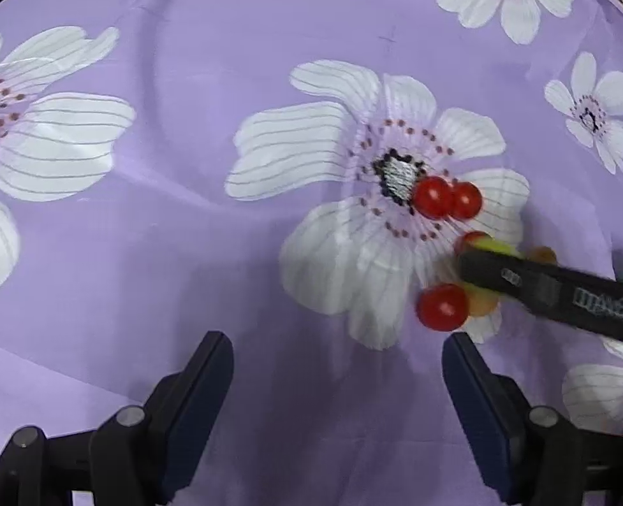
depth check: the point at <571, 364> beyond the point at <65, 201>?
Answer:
Yep.
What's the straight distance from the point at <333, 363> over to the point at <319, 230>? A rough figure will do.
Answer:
Approximately 6 cm.
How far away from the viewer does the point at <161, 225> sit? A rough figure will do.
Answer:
Approximately 19 cm.
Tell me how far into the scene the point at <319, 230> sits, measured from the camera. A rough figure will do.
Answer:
Approximately 19 cm.
